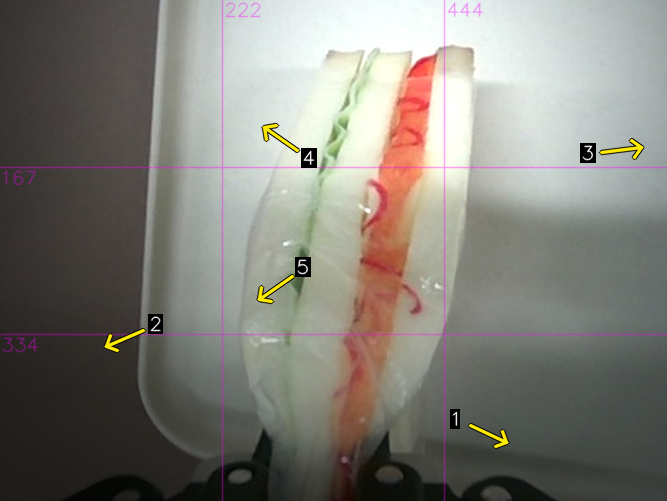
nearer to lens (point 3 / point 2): point 3
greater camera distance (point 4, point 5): point 4
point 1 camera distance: 10.3 inches
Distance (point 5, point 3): 6.2 inches
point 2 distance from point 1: 6.8 inches
